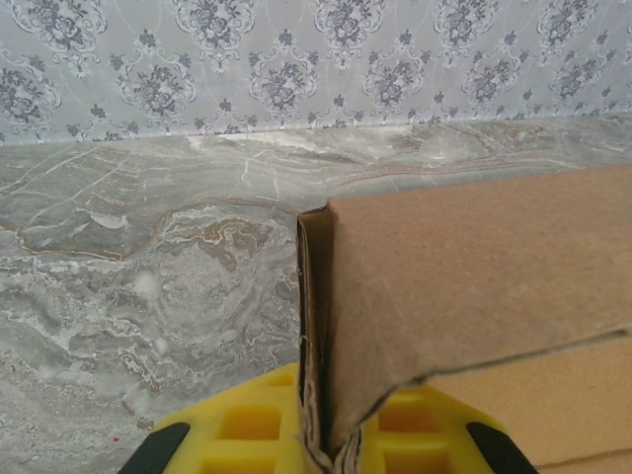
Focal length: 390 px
Question: What's the range from the camera to pixel (116,173)? Give it in inches. Number only.
Answer: 12.8

Question: Which is at less depth: pixel (206,438) or pixel (264,284)?
Answer: pixel (206,438)

Question: between pixel (104,403) and pixel (559,70) which is further from camera
Answer: pixel (559,70)

Question: Quick one: depth of pixel (549,73)? Give it in inches. Number only.
Answer: 17.2

Question: From this vantage point, how far off is pixel (180,77)? Give it in inches. Number only.
Answer: 13.7

Question: Tell me the distance between pixel (116,173) and pixel (180,77). Give it in inches. Number only.
Answer: 4.1

